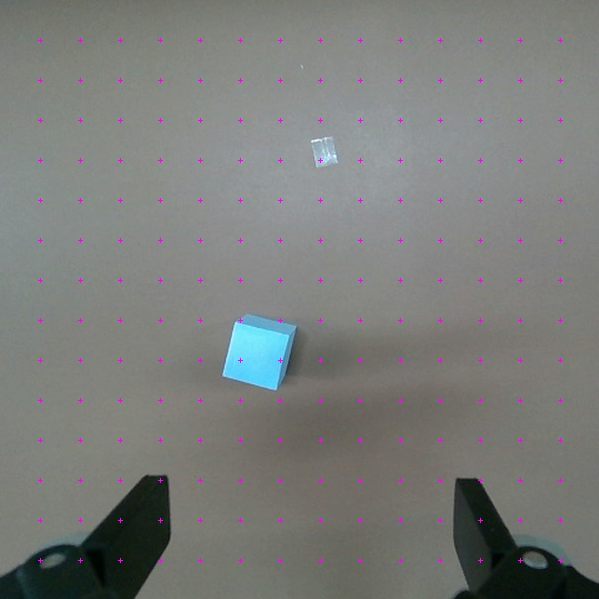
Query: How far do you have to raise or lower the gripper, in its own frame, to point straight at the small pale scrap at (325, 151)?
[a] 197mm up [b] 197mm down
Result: a
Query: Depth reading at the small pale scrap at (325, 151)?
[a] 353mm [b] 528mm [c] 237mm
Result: b
